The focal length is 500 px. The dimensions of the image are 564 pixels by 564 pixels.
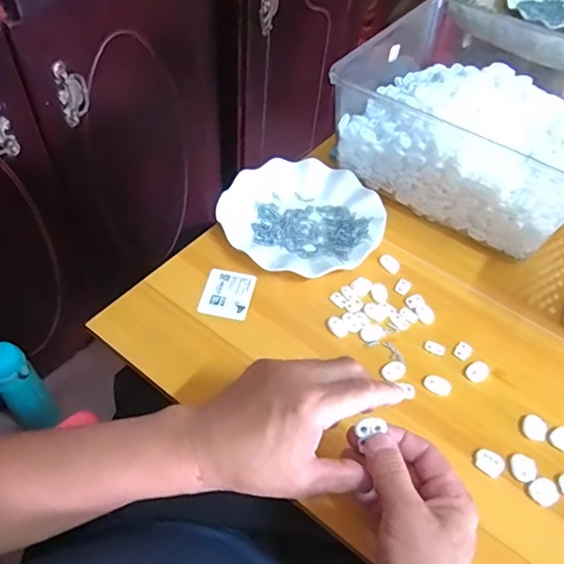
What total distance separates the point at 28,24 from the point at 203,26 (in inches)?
11.10

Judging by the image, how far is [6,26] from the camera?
571 mm

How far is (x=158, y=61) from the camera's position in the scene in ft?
2.507

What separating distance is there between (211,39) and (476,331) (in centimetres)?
61.8

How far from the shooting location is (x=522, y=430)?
447mm

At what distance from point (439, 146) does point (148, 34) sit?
459mm

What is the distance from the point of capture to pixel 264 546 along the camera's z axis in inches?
16.41

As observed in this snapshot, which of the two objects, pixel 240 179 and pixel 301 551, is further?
pixel 240 179

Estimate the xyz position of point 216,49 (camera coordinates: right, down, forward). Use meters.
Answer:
(-0.109, -0.384, 0.828)

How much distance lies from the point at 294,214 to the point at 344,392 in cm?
31.1

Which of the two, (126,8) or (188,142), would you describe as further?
(188,142)

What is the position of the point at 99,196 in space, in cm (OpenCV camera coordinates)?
(-29.7, -13.9, 81.9)

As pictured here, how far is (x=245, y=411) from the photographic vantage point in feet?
1.095

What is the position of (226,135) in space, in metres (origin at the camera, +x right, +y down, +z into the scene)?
(-0.104, -0.275, 0.945)

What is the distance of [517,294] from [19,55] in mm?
641

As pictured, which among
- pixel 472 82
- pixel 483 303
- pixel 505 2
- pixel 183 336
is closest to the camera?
pixel 183 336

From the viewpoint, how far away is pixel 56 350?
0.927 metres

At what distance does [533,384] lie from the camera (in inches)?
18.68

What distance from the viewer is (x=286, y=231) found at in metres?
0.580

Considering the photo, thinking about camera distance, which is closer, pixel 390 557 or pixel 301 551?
pixel 390 557

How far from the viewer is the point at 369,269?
0.557 m

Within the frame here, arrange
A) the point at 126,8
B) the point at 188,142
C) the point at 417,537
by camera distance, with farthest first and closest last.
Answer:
the point at 188,142
the point at 126,8
the point at 417,537

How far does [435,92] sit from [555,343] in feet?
1.023
